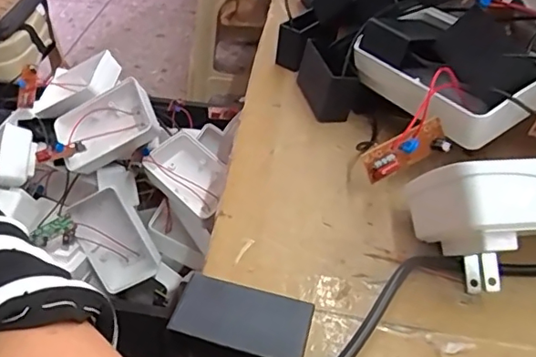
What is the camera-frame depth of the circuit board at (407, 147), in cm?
26.2
